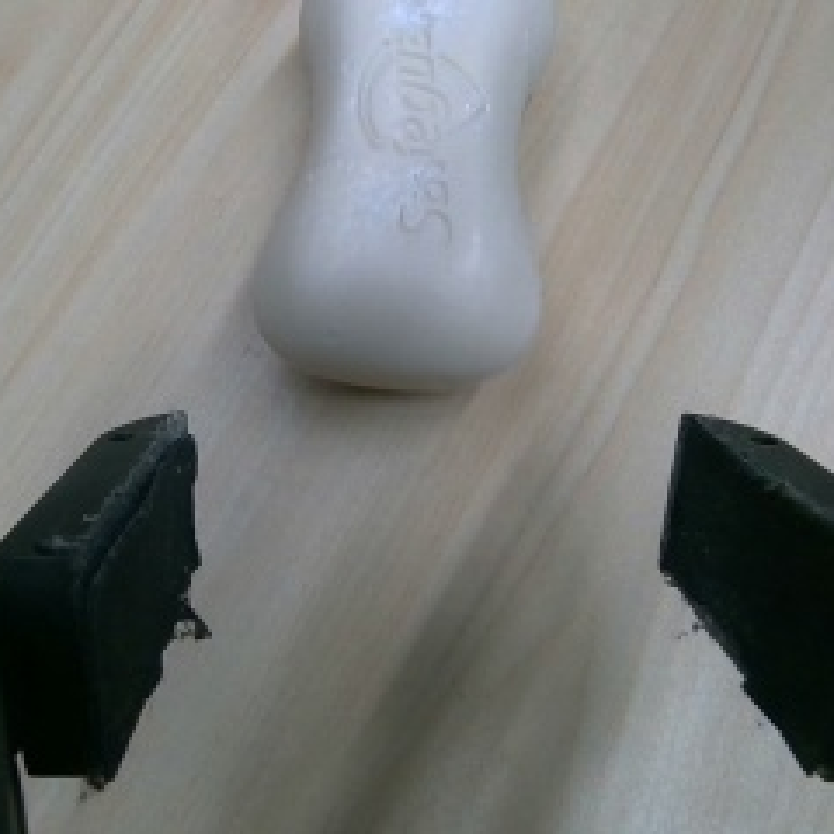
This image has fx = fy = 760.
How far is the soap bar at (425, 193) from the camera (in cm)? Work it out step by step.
Real size ~ 4.1 cm
Opposite edges: (287, 187), (519, 198)
Size in the image = sqrt((519 - 287)**2 + (198 - 187)**2) = 232 px
Depth = focal length * real size / size in the image = 760 * 4.1 / 232 = 13.4 cm
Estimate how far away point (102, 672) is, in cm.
7.0
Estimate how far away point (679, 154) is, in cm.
16.0
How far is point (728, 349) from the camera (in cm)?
14.8
